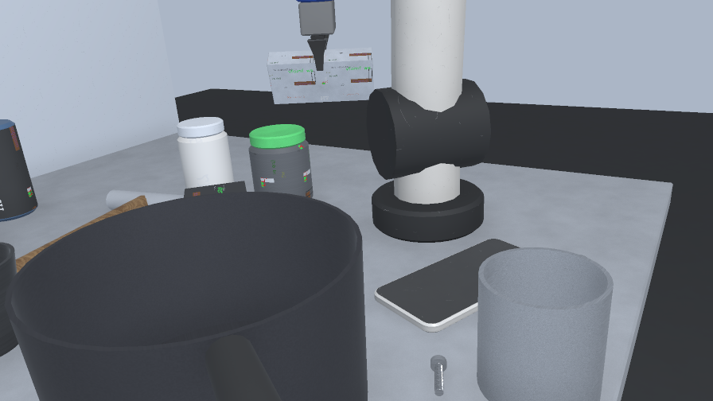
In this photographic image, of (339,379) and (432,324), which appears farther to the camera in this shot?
(432,324)

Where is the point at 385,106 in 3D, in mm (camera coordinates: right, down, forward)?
(29, -94, 562)

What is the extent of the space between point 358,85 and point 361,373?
2.477ft

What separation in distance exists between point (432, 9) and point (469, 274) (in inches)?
9.62

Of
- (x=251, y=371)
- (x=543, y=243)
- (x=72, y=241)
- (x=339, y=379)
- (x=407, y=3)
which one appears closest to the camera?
(x=251, y=371)

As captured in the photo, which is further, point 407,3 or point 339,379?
point 407,3

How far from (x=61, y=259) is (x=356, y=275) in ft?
0.64

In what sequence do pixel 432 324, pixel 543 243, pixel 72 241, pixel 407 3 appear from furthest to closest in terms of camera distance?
1. pixel 543 243
2. pixel 407 3
3. pixel 432 324
4. pixel 72 241

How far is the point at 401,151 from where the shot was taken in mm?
555

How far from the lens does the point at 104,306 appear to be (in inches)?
15.67

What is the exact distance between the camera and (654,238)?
22.30 inches

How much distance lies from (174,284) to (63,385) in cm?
17.6

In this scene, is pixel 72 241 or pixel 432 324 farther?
pixel 432 324

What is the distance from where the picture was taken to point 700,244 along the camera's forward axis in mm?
2151

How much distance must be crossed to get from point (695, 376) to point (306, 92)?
4.113 feet

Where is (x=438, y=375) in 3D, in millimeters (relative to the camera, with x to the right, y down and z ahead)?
(55, 118, 377)

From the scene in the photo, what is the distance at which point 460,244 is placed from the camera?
1.906ft

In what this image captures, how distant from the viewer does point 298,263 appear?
431mm

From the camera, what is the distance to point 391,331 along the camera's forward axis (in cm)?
44.4

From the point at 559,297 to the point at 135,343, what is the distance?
0.31 meters

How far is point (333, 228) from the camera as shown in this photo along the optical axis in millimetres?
391

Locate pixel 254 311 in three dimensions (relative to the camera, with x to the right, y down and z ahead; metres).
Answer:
(-0.084, 0.091, 0.460)

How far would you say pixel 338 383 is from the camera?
307mm
